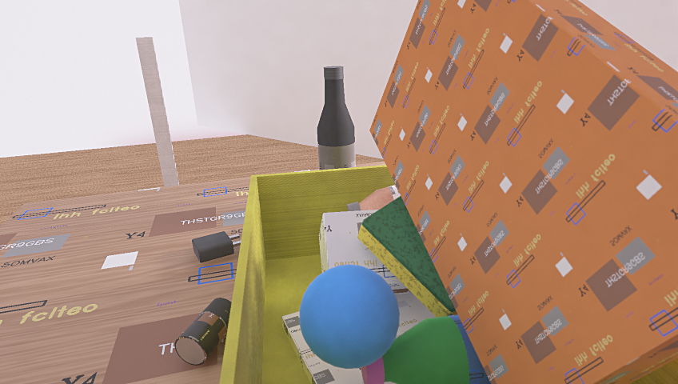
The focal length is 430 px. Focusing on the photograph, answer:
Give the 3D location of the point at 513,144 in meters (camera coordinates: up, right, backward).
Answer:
(0.029, 0.107, -0.263)

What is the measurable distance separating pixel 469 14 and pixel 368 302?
20.9cm

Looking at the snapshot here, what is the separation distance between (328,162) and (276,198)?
0.520ft

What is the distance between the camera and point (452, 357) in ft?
1.01

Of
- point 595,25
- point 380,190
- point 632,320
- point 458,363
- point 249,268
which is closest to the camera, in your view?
point 632,320

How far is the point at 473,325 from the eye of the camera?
0.30m

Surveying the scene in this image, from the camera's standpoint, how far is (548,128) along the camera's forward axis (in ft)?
0.78

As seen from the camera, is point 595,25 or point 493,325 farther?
point 493,325

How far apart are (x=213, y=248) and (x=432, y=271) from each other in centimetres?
32.1

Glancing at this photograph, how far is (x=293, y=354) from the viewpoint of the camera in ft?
1.32

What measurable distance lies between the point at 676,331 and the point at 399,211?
246 mm

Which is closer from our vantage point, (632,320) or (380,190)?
(632,320)

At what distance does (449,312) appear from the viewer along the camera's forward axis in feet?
1.16

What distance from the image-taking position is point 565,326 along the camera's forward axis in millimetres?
231

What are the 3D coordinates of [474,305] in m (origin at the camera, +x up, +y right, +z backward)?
(-0.079, 0.095, -0.301)

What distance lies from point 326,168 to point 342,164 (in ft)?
0.09

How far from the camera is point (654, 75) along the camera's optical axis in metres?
0.21

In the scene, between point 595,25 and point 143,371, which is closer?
point 595,25

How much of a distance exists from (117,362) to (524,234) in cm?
37.9

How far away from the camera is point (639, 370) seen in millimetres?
223

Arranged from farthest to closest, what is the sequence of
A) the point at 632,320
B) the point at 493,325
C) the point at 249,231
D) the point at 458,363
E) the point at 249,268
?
the point at 249,231
the point at 249,268
the point at 458,363
the point at 493,325
the point at 632,320

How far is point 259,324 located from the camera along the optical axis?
39.7cm

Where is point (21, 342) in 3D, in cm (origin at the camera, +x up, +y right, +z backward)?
(-15.3, -32.4, -43.7)
